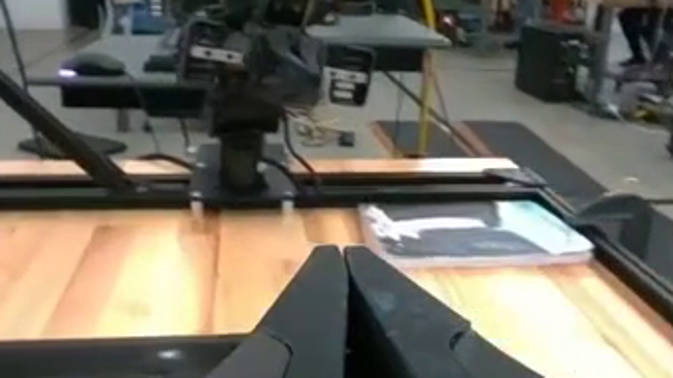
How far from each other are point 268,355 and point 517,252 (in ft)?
2.13

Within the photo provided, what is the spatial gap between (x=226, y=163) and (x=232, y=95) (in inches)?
3.62

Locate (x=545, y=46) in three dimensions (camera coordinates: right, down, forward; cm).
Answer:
(158.6, -109.3, 498.5)

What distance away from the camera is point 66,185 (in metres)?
0.76

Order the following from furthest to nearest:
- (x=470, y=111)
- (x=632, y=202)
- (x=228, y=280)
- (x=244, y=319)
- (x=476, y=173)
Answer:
(x=470, y=111)
(x=476, y=173)
(x=632, y=202)
(x=228, y=280)
(x=244, y=319)

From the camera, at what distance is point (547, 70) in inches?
196.43

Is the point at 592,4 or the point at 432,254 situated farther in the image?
the point at 592,4

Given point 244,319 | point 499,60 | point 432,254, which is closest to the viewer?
point 244,319

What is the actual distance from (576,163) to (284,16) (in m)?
3.72

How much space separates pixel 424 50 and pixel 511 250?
24.70 inches

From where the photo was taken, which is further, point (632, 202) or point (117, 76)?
point (117, 76)

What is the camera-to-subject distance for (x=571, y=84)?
4.99 metres

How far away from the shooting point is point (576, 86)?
197.08 inches

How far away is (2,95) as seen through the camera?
685 mm

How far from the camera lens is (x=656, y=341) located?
1.811 feet

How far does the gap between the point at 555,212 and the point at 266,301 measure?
398 mm

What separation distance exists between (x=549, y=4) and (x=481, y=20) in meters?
0.65

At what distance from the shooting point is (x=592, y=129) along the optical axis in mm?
4690

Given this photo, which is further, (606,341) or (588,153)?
(588,153)

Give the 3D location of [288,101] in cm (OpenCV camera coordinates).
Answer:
(-4.5, -8.0, 58.6)

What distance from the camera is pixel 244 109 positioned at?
72.5 cm

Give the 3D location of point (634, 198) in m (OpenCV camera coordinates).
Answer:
(0.335, 0.010, 0.751)

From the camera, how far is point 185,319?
539 millimetres
